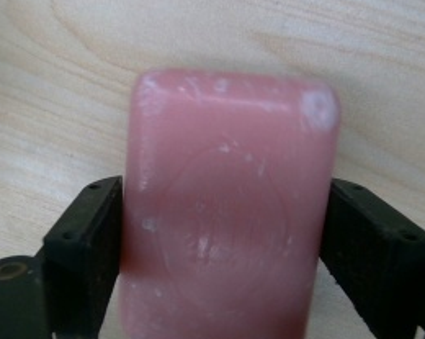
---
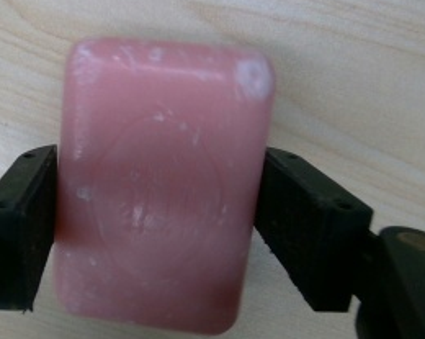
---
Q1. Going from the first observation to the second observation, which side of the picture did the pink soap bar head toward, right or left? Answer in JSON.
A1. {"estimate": "left"}

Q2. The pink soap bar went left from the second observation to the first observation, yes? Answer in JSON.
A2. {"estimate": "no"}

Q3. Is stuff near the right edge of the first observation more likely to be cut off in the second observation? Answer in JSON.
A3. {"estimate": "no"}

